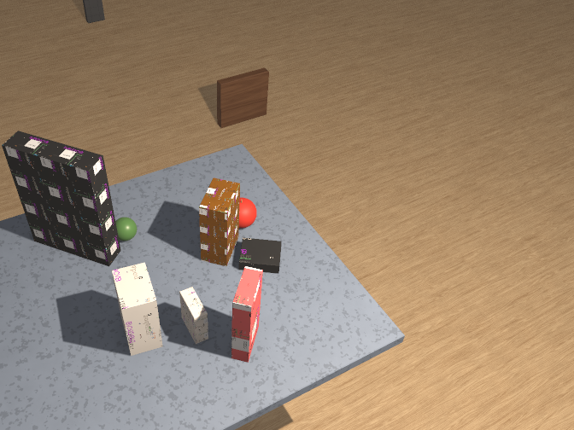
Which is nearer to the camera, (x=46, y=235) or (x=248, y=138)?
(x=46, y=235)

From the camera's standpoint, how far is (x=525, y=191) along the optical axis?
2.755 metres

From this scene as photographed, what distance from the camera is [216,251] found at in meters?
1.316

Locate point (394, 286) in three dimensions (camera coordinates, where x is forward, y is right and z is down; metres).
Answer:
(2.300, 0.414, 0.276)

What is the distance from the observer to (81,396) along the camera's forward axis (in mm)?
1096

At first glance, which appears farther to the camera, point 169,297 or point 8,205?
point 8,205

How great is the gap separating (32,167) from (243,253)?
489 mm

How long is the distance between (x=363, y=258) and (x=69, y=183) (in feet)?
4.783

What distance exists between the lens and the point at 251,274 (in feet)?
3.587

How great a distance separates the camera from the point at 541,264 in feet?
8.007

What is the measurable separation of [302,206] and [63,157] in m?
1.527

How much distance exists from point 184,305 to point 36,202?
0.400 metres

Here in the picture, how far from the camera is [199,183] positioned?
60.57 inches

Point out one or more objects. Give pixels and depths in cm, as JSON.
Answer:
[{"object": "box", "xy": [64, 196], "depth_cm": 119.5}]

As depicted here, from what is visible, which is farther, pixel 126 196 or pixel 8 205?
pixel 8 205

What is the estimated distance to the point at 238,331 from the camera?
1106 millimetres

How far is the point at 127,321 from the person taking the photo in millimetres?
1083

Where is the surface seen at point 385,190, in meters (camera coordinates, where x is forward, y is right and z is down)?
(2.686, 0.445, -0.110)
